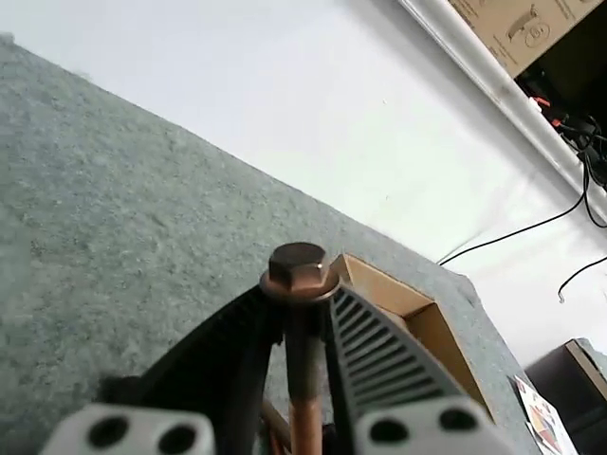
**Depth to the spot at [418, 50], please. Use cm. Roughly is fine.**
About 49 cm from the camera.

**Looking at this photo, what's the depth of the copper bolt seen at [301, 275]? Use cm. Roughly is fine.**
Looks like 11 cm.

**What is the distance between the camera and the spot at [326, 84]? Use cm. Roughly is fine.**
Roughly 48 cm.

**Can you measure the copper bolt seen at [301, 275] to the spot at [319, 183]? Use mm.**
About 473 mm, straight-line.

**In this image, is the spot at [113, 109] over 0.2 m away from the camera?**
Yes.

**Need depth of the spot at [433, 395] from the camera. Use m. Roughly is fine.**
The spot at [433, 395] sits about 0.08 m away.

